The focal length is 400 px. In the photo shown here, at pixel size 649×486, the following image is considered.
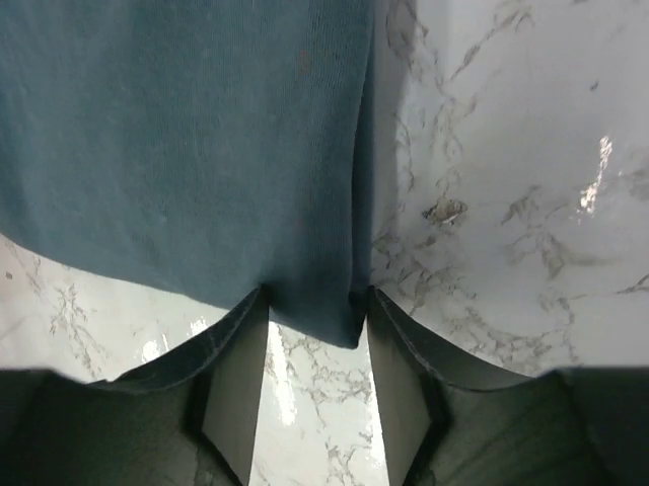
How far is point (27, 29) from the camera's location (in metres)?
0.17

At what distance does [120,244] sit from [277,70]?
0.356 ft

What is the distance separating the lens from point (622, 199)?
0.10m

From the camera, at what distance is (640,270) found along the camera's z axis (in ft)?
0.35

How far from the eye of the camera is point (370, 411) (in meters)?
0.18

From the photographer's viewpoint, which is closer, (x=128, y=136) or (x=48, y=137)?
(x=128, y=136)

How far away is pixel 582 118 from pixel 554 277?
0.05 meters

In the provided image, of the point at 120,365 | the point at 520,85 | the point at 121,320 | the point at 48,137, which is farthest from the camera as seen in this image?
the point at 120,365

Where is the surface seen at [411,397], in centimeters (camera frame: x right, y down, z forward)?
(1.8, 3.2, 8.2)

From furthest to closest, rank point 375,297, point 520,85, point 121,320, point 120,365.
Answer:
point 120,365 → point 121,320 → point 375,297 → point 520,85

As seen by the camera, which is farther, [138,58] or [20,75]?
[20,75]

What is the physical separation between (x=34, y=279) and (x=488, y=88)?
12.65 inches

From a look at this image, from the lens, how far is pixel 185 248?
155 mm

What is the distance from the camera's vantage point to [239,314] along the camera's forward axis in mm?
117

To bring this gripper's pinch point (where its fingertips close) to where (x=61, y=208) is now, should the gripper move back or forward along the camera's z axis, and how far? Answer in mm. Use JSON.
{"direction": "forward", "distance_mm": 36}

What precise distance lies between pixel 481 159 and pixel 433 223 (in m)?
0.03

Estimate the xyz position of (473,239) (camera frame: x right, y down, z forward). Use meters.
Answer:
(0.048, -0.001, 0.126)

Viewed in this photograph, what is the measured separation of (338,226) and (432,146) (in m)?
0.04

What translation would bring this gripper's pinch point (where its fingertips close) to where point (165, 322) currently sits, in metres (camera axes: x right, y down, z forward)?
(-0.089, 0.025, 0.079)

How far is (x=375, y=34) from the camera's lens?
115 mm

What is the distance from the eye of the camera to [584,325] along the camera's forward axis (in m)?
0.12

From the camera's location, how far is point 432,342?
0.306ft

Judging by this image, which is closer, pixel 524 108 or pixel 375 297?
pixel 524 108

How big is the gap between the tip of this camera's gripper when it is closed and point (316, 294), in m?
0.01

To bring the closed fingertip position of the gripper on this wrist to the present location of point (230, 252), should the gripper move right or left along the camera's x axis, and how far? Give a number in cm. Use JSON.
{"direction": "left", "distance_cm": 3.2}

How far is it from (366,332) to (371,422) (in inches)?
1.95

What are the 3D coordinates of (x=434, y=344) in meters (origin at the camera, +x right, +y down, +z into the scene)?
(0.026, 0.024, 0.092)
